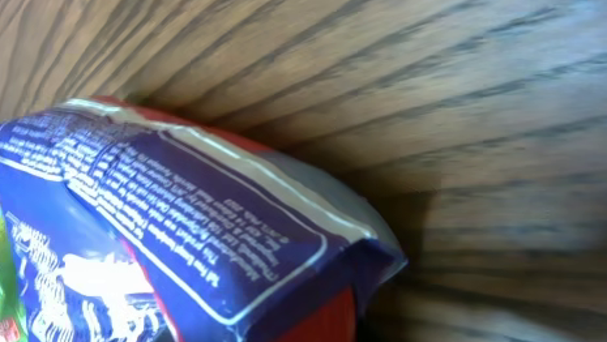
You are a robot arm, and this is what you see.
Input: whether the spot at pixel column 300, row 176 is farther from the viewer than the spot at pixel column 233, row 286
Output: yes
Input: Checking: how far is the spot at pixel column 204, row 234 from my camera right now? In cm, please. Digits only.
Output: 7.0
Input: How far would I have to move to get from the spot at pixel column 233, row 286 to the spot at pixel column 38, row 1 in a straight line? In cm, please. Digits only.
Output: 17.6
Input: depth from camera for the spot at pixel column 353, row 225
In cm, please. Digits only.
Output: 7.4
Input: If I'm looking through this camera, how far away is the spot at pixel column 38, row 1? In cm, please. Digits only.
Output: 17.2
